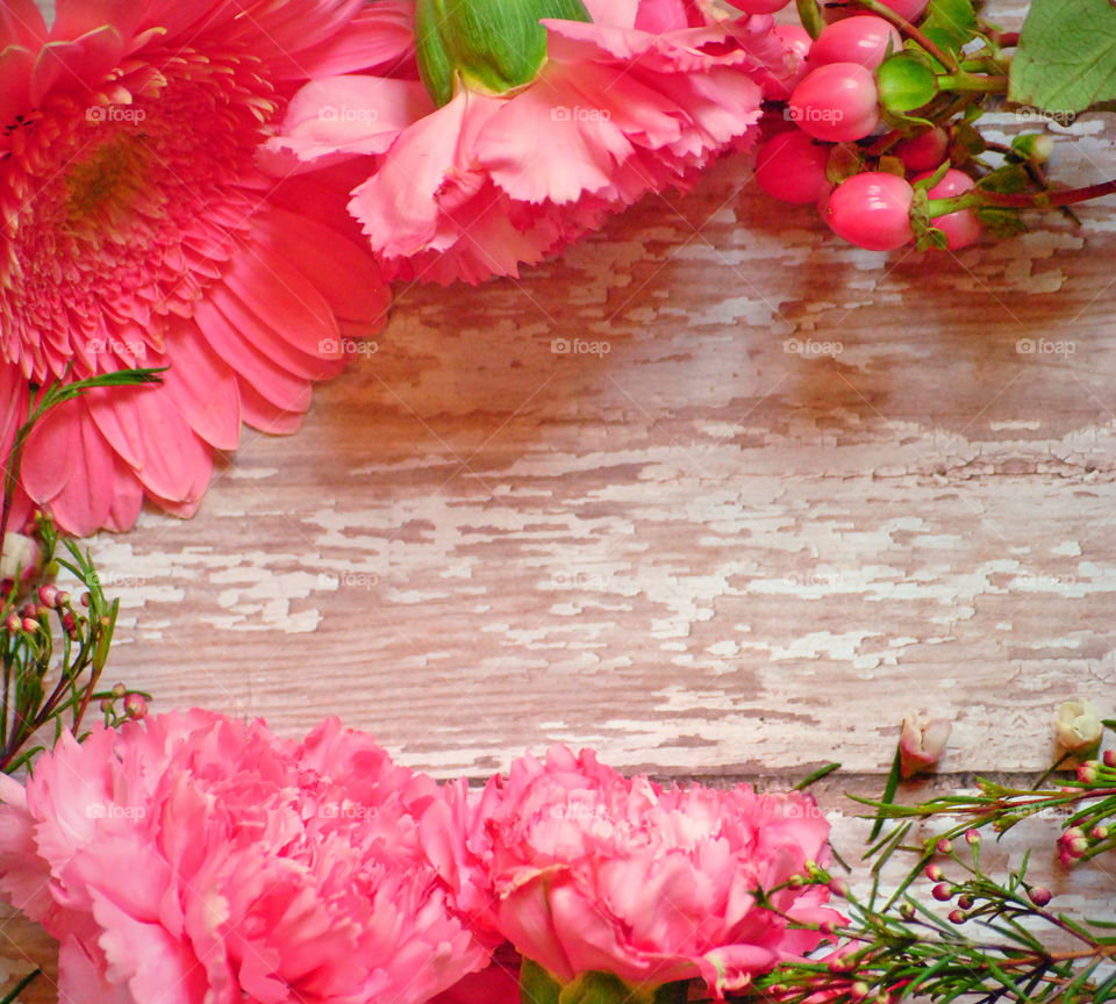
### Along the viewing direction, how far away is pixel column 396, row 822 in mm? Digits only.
218

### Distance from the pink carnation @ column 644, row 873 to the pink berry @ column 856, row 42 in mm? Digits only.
122

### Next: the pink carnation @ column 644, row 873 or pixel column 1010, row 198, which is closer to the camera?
pink carnation @ column 644, row 873

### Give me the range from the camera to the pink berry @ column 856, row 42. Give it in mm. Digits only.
221

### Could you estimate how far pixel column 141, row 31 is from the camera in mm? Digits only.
218

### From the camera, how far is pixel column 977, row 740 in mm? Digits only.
240

